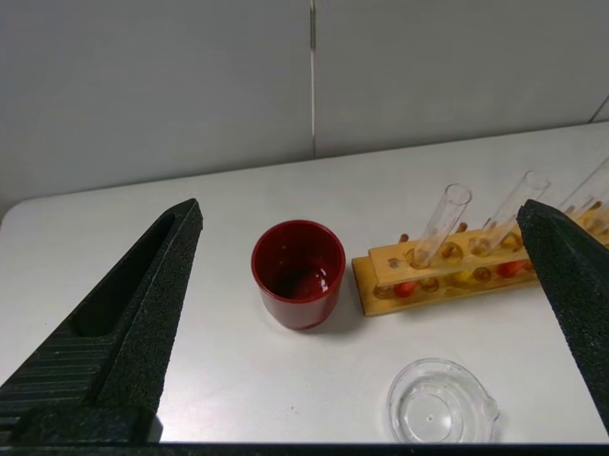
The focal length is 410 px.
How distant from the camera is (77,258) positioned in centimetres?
48.4

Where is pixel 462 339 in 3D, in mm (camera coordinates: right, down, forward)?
(161, 113, 409)

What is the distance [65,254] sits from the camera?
19.16 inches

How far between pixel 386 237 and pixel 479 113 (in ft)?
0.696

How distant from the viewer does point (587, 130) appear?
54.8 cm

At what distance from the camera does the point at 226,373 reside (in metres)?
0.406

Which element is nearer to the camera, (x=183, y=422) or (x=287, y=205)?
(x=183, y=422)

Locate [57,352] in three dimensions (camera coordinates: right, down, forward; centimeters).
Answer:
(-4.3, 2.2, 7.4)

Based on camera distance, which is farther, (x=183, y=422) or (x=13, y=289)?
(x=13, y=289)

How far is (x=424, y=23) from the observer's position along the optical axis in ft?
1.309

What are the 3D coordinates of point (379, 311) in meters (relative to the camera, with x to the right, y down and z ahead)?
(0.078, 0.085, 0.417)

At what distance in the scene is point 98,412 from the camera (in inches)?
2.54

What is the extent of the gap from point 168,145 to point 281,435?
33.7 cm

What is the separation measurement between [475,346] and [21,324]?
18.64 inches

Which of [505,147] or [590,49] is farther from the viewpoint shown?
[505,147]

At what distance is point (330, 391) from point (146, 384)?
333 mm

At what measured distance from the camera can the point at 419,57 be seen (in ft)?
1.420

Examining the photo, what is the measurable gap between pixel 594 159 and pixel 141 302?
2.014 ft

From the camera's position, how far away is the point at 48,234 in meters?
0.502

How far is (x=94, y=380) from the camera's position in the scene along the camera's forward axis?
0.069 metres

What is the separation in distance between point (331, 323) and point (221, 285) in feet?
0.417

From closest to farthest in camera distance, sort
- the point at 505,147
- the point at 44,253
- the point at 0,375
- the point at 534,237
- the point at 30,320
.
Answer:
the point at 534,237
the point at 0,375
the point at 30,320
the point at 44,253
the point at 505,147

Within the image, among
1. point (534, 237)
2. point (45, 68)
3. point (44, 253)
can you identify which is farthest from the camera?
point (44, 253)
